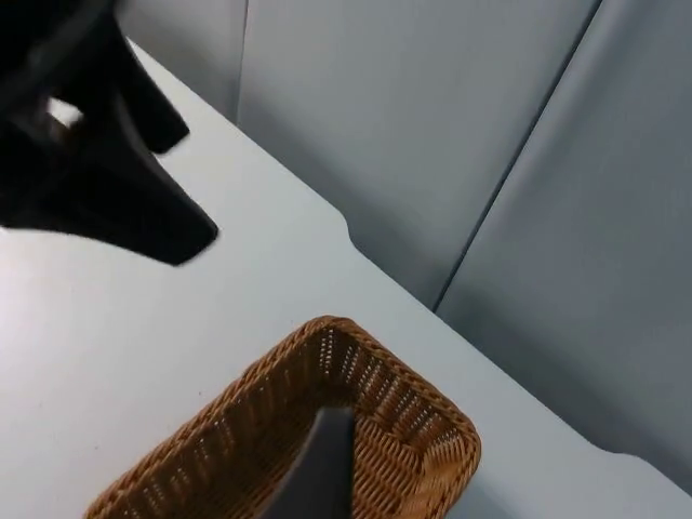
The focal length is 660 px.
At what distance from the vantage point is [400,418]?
0.608 metres

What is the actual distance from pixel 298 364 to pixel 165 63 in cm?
56.4

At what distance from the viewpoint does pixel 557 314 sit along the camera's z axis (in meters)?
0.698

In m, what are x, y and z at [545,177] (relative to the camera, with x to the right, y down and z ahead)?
(0.187, -0.094, 0.619)

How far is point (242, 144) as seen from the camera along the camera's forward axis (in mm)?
843

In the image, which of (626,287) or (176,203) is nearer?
(176,203)

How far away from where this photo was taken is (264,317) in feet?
2.231

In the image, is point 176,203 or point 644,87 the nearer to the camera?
point 176,203

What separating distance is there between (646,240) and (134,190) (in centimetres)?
49.7

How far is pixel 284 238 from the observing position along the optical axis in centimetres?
75.6

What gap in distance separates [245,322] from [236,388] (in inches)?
5.43

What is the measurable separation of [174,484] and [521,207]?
409 mm

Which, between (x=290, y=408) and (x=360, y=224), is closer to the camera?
(x=290, y=408)

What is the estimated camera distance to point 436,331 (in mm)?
723

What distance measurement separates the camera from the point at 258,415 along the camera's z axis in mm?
576

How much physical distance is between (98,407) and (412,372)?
278 millimetres

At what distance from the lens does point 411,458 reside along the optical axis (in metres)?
0.606

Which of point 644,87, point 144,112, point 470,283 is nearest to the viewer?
point 144,112

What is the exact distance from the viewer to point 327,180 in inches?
33.07

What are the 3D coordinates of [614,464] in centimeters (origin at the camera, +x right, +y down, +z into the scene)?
(27.0, 18.7, 66.6)

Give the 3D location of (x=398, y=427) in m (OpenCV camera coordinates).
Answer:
(0.050, 0.139, 0.614)

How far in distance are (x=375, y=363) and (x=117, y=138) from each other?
0.427m

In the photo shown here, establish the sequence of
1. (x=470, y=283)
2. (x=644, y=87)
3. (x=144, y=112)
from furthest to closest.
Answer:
(x=470, y=283), (x=644, y=87), (x=144, y=112)
